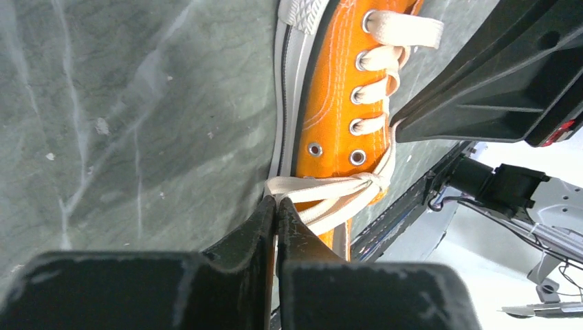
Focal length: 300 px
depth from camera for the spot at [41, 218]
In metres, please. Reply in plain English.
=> The depth of the spot at [41, 218] is 0.113 metres.
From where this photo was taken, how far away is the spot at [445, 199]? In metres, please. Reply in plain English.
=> Relative to the camera, the spot at [445, 199] sits at a depth of 0.540 metres.
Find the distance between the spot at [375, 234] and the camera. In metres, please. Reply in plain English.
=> Seen from the camera, the spot at [375, 234] lies at a depth of 0.431 metres.
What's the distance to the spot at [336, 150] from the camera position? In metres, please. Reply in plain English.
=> The camera is separated from the spot at [336, 150] by 0.157 metres.
